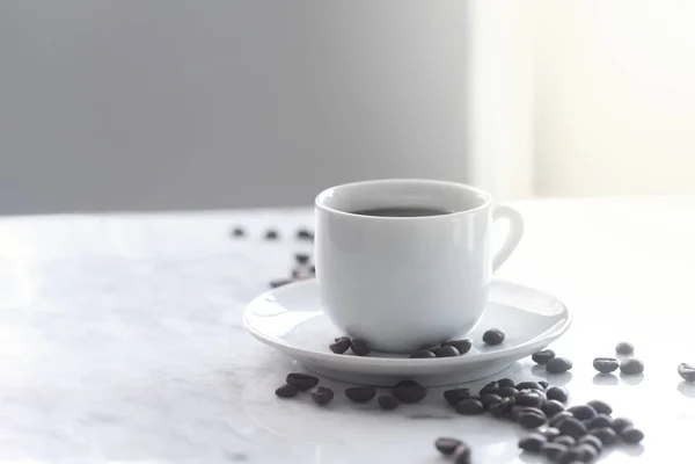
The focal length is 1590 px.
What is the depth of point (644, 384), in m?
0.64
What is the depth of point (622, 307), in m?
0.74
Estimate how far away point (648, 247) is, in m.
0.85
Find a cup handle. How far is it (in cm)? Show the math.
Position in the image: (511, 236)
Endpoints: (494, 272), (510, 207)
Apparent span = √((510 - 494)² + (272 - 207)²) = 67 px
Physical span ≈ 2.9 cm
Depth = focal length × physical span / apparent span = 1590 × 2.9 / 67 = 68.8 cm
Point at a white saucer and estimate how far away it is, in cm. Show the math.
Position in the image: (315, 333)
Endpoints: (246, 328), (558, 335)
Apparent span = √((558 - 246)² + (335 - 328)²) = 312 px
Physical span ≈ 13.1 cm
Depth = focal length × physical span / apparent span = 1590 × 13.1 / 312 = 66.8 cm
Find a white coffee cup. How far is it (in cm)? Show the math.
Position in the image: (408, 260)
Endpoints: (317, 274), (519, 239)
Apparent span = √((519 - 317)² + (274 - 239)²) = 205 px
Physical span ≈ 8.2 cm
Depth = focal length × physical span / apparent span = 1590 × 8.2 / 205 = 63.6 cm
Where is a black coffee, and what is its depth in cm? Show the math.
Position in the image: (402, 211)
Endpoints: (352, 211), (451, 211)
Apparent span = 451 - 352 = 99 px
Physical span ≈ 4.2 cm
Depth = focal length × physical span / apparent span = 1590 × 4.2 / 99 = 67.5 cm
